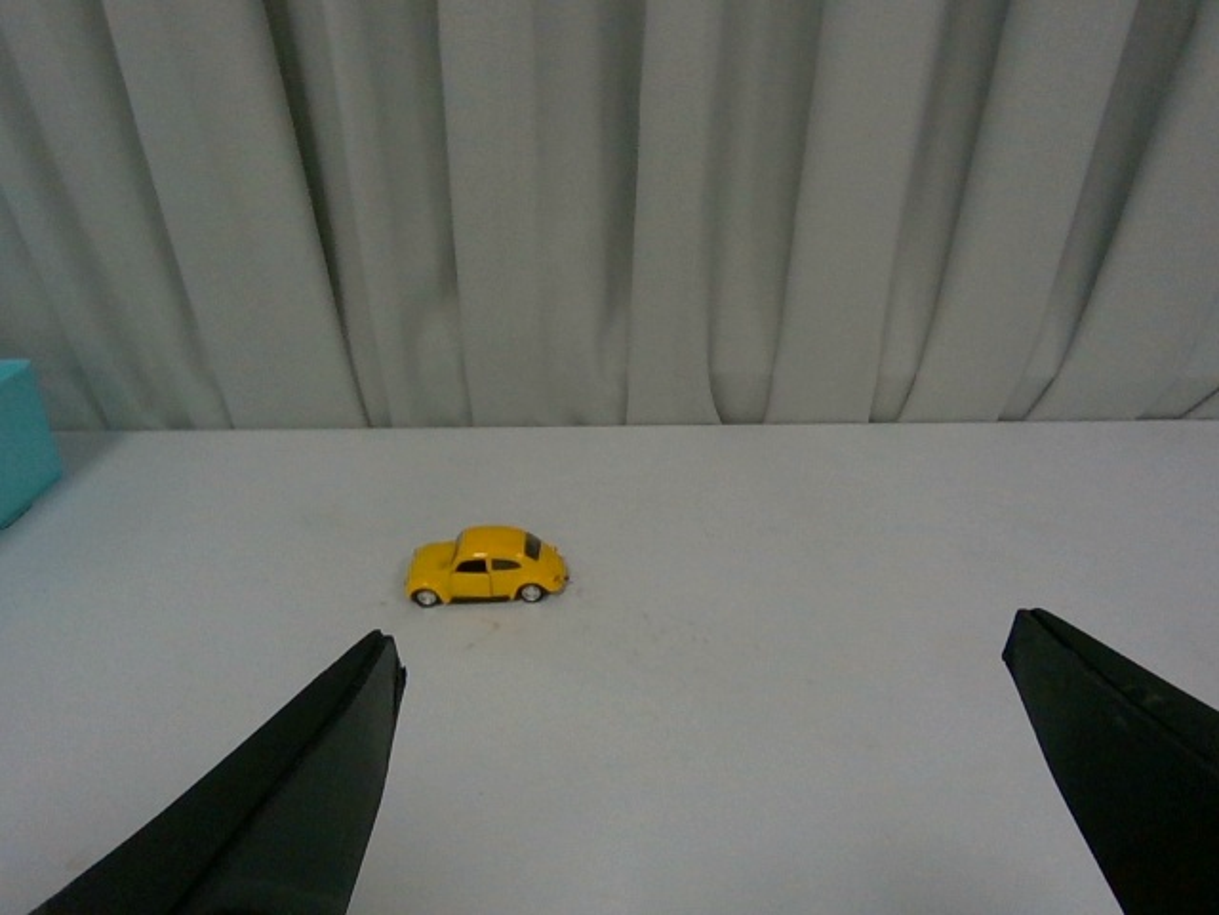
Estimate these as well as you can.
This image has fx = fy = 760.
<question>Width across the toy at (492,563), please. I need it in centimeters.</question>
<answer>4.4 centimeters.</answer>
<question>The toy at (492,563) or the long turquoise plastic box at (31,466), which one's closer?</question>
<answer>The toy.</answer>
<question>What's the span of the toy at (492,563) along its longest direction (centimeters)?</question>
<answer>9.4 centimeters.</answer>
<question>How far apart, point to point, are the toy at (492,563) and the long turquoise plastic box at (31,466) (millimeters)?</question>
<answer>401 millimeters.</answer>
